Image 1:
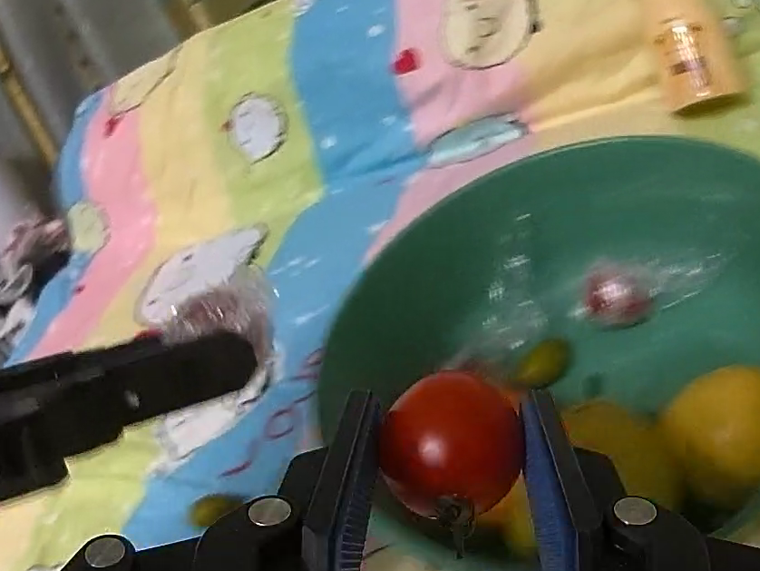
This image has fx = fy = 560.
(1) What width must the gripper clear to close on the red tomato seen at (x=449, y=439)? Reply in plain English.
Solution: My estimate is 3.0 cm.
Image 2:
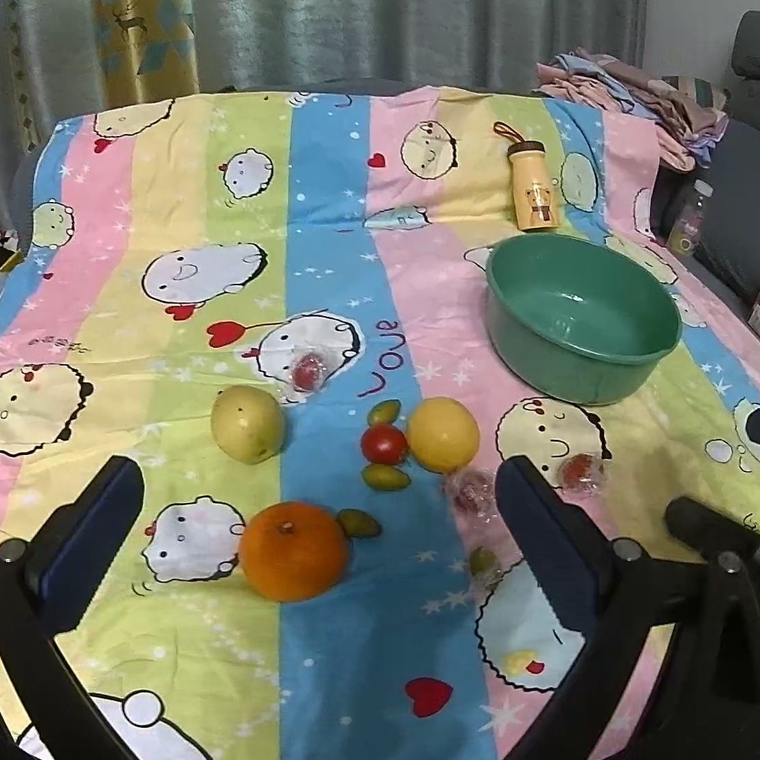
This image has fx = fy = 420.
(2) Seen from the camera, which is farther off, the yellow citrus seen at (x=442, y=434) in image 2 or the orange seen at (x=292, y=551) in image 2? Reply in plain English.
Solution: Farther: the yellow citrus
